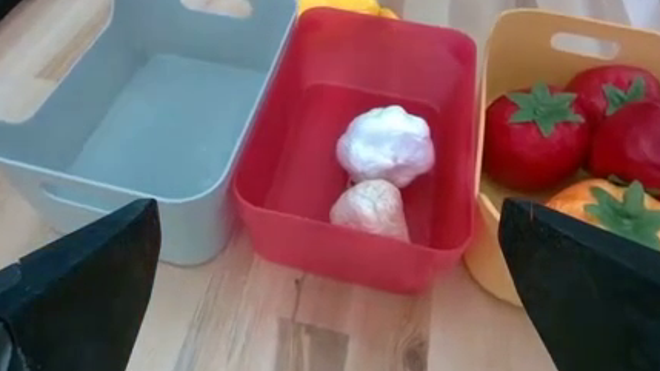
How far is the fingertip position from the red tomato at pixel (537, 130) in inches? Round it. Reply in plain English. 9 in away.
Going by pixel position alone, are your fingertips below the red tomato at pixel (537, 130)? Yes.
